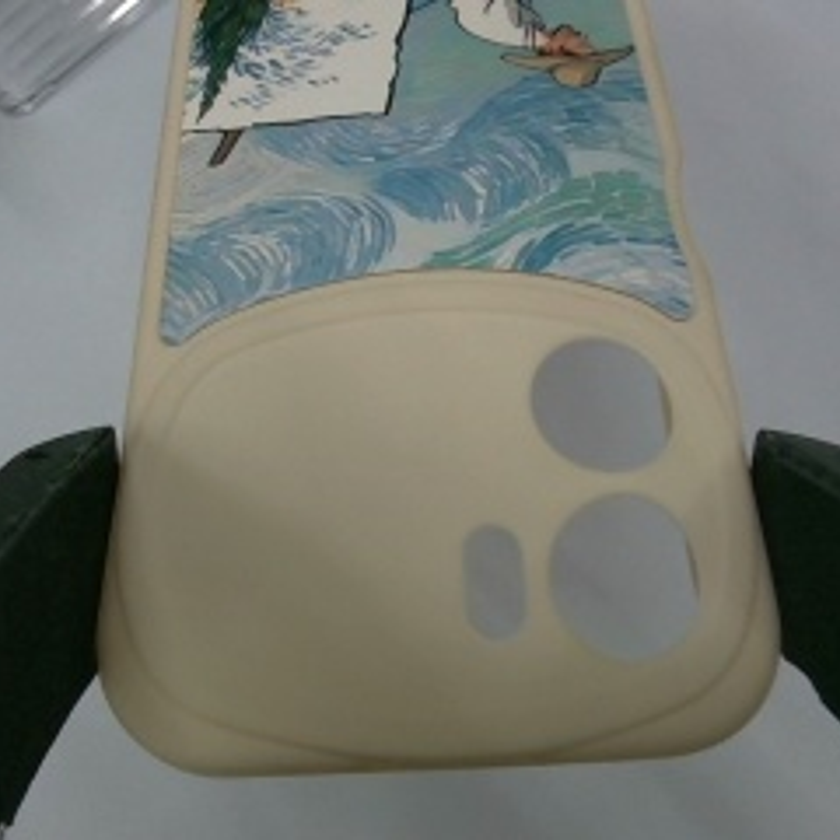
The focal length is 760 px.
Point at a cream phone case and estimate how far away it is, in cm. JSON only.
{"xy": [421, 243], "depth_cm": 8.9}
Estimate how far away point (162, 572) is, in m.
0.081
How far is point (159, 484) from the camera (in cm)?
8.2
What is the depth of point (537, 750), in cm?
7.3
